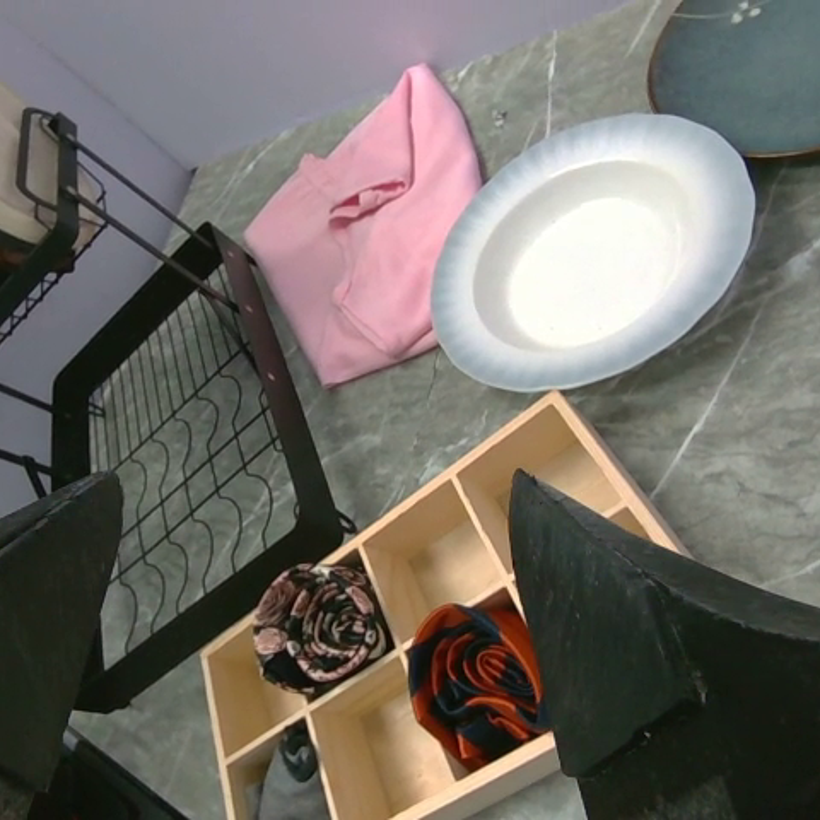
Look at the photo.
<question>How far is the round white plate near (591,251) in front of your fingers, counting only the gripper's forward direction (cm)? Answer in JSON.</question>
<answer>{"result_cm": 29.1}</answer>
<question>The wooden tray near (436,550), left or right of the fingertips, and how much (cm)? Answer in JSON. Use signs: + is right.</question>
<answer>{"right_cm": 7.2}</answer>
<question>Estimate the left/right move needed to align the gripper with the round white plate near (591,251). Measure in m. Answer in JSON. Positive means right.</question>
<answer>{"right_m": 0.178}</answer>
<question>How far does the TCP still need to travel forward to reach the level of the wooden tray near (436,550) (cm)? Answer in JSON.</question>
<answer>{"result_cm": 13.2}</answer>
